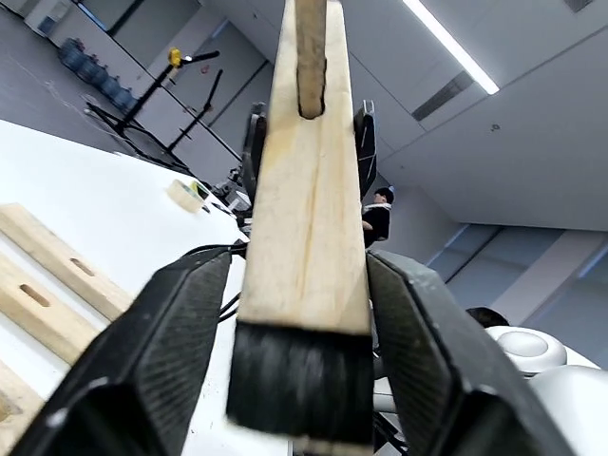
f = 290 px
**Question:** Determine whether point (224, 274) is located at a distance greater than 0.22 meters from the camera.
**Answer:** No.

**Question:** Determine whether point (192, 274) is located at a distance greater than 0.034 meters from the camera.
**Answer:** Yes.

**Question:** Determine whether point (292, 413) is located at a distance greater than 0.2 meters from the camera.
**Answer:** No.

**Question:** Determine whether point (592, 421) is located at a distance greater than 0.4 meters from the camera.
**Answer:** No.

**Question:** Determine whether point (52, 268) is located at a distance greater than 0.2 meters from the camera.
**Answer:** Yes.

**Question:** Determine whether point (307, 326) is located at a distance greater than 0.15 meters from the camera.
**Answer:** No.

